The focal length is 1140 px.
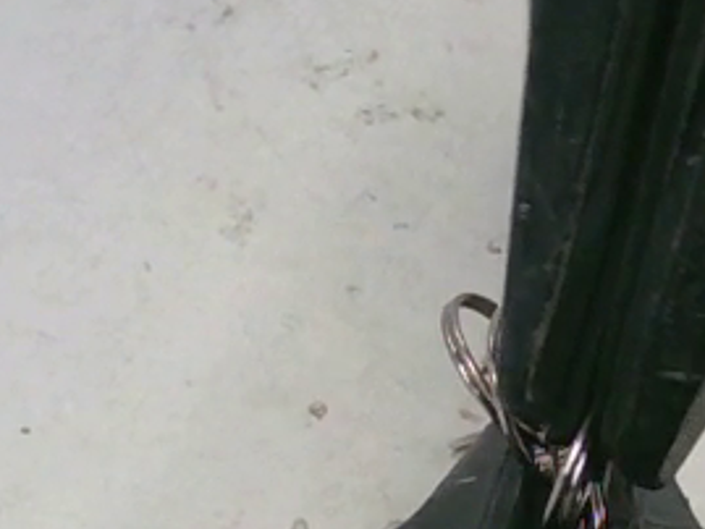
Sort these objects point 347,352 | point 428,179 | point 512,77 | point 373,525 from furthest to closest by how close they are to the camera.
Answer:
point 512,77 > point 428,179 > point 347,352 > point 373,525

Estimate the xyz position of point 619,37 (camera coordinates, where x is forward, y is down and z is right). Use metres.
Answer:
(0.084, -0.017, 0.020)

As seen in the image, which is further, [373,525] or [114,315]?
[114,315]

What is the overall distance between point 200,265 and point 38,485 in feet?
0.268

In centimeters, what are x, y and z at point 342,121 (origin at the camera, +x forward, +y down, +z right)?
(40.3, -4.9, -0.2)

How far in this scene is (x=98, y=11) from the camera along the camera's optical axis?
0.452 meters

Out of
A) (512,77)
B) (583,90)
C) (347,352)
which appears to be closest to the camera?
(583,90)

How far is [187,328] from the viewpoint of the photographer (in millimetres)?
355

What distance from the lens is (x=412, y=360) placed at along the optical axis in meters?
0.338

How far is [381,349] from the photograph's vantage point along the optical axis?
1.122 ft

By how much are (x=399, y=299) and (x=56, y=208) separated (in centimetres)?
11.6

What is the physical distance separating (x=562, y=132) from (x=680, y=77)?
0.45 inches

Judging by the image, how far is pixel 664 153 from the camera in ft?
0.285

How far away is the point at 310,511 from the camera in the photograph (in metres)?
0.312

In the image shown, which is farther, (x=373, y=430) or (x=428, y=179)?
(x=428, y=179)

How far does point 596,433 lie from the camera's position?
0.105 meters

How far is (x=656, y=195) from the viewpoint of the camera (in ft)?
0.292

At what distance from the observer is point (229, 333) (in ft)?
1.156

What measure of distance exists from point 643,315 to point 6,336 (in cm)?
29.4

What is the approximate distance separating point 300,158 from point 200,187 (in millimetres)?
33

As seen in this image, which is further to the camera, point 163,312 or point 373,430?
point 163,312

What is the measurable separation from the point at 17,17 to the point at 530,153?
0.392 m

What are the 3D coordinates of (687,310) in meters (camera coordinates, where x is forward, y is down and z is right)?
(0.091, 0.004, 0.028)
